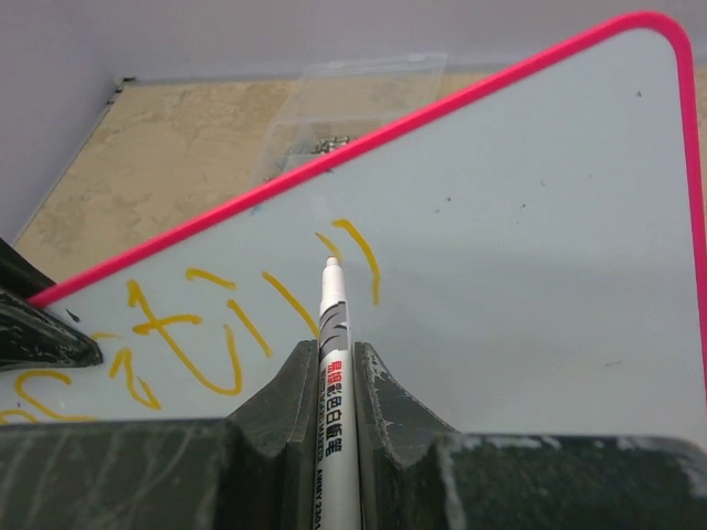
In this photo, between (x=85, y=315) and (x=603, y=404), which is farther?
(x=603, y=404)

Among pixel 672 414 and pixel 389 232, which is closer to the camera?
pixel 389 232

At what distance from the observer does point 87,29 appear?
0.80 meters

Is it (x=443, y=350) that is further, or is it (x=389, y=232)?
(x=443, y=350)

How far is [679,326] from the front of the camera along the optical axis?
0.23 m

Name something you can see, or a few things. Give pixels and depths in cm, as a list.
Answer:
- white marker (329, 315): 14.3 cm

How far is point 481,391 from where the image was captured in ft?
0.78

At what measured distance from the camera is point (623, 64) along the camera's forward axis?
176 mm

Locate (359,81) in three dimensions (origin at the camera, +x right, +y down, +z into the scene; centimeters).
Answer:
(0.8, -24.9, 65.1)

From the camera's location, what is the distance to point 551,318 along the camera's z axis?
0.22m

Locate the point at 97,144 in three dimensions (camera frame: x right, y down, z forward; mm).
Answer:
(-420, -199, 776)

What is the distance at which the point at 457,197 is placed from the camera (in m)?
0.19

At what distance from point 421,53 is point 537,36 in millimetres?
146

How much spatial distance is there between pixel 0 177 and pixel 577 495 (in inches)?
36.25

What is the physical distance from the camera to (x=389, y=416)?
0.09 meters

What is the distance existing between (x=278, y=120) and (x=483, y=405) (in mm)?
486

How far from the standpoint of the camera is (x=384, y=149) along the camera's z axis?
0.18m

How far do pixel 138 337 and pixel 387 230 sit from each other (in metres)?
0.12
